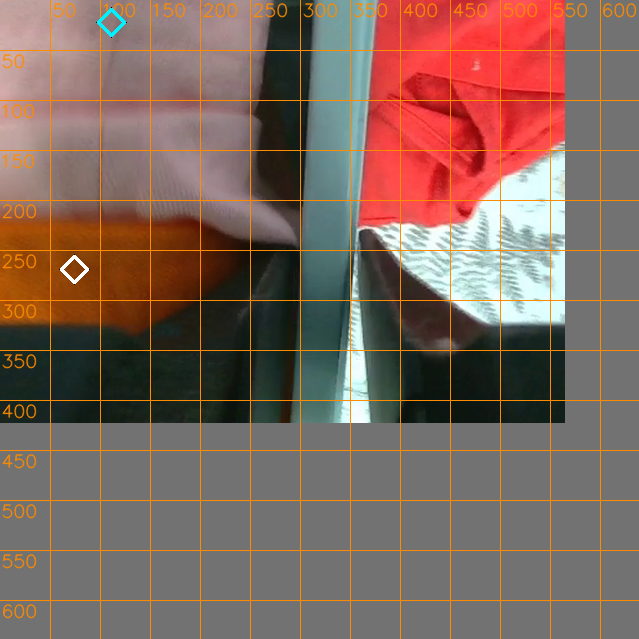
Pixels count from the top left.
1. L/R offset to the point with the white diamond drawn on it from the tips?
Left 5.3 centimeters
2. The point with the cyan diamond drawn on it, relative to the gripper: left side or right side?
Left
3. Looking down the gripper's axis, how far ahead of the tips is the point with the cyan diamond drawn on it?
1.3 centimeters
